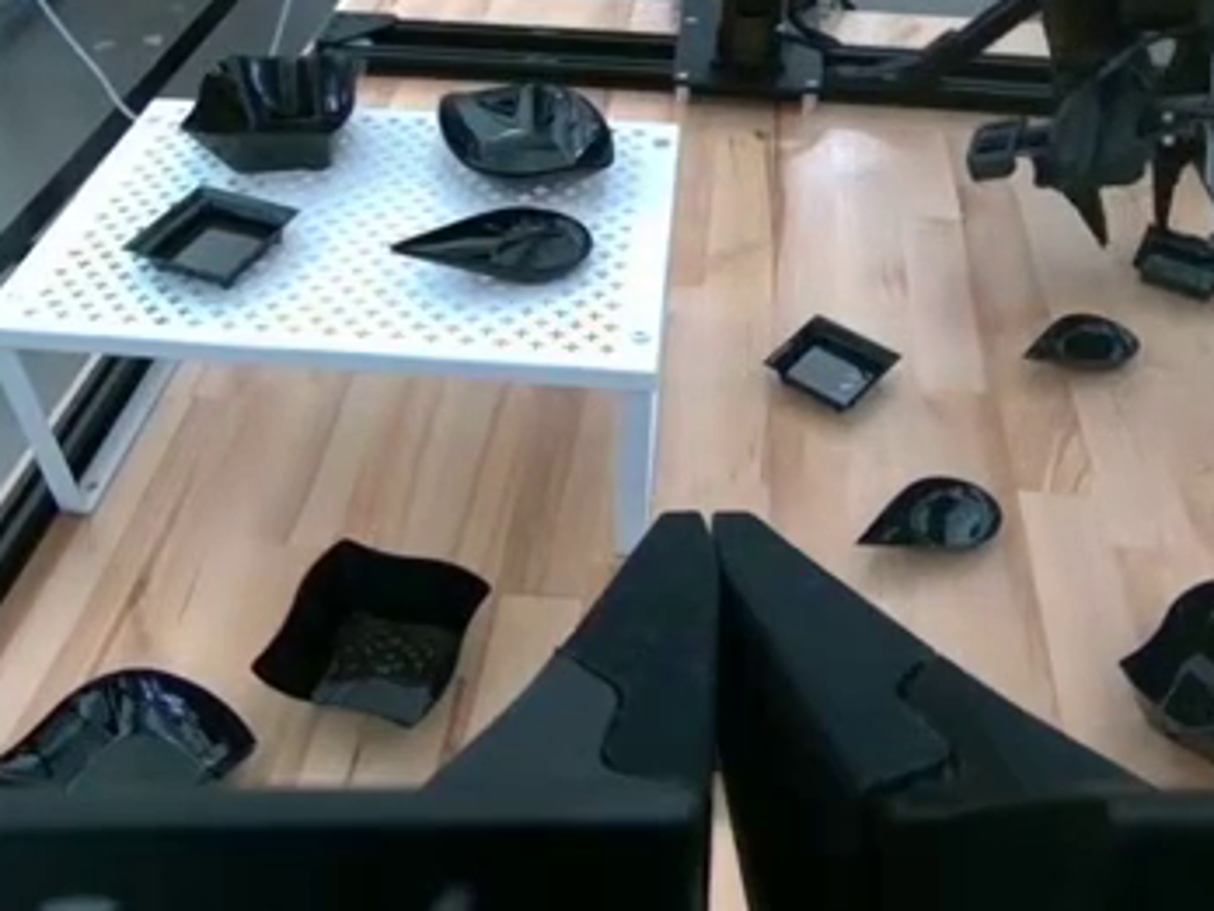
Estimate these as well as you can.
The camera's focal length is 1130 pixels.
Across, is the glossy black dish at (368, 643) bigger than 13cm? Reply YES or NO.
NO
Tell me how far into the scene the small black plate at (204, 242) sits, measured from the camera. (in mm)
Estimated at 548mm.
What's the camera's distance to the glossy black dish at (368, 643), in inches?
It's roughly 20.9in from the lens.
